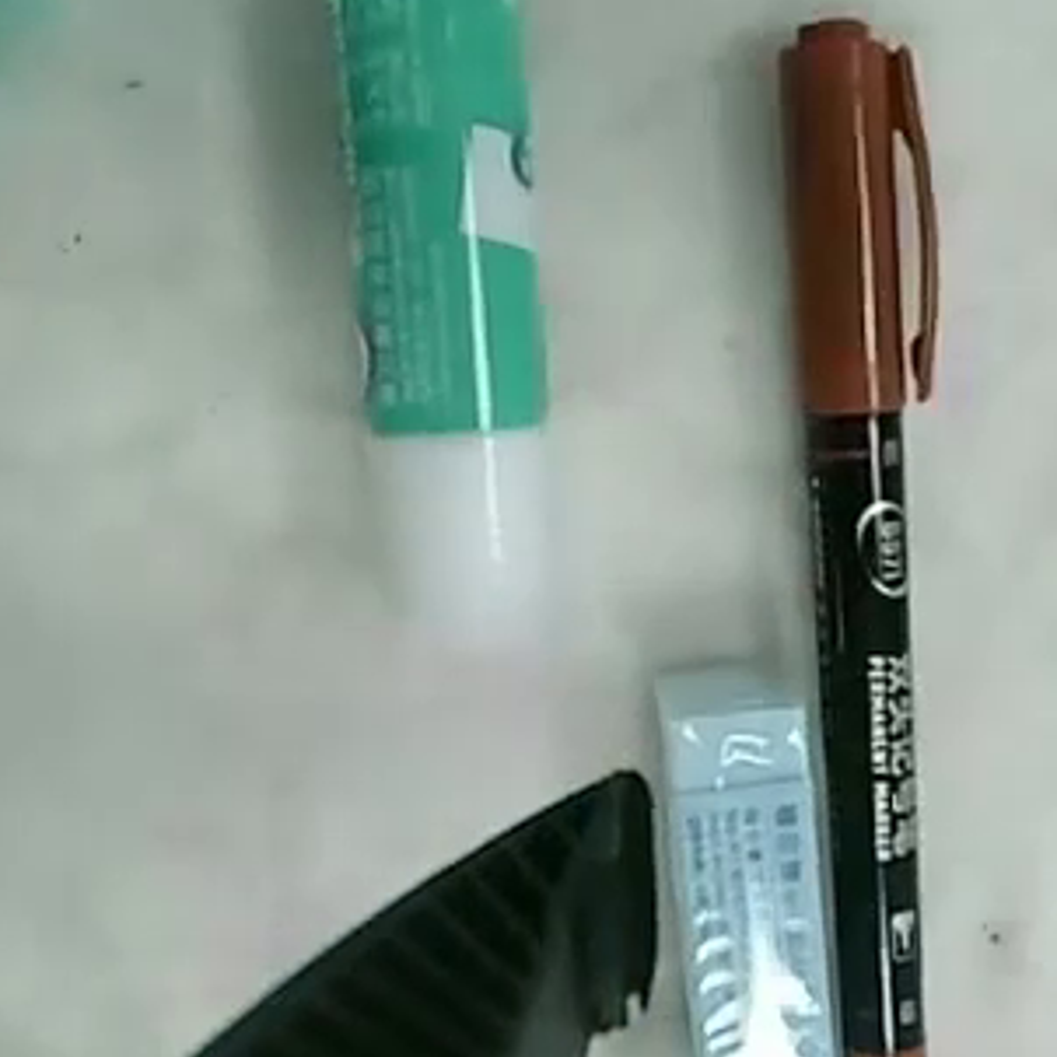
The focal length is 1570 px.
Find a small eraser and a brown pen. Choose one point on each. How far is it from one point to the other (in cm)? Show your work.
Small eraser: pixel (740, 950), depth ≈ 17.7 cm
Brown pen: pixel (866, 586), depth ≈ 17.8 cm
Difference across the image ≈ 4.3 cm
Depth difference = 17.8 - 17.7 = 0.1 cm
Distance = √(difference across the image² + depth difference²) = √(4.3² + 0.1²) = 4.3 cm
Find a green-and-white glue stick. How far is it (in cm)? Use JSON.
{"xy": [428, 271], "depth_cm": 16.0}
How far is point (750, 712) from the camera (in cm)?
17.3
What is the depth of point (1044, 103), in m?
0.18
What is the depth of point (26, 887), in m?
0.18
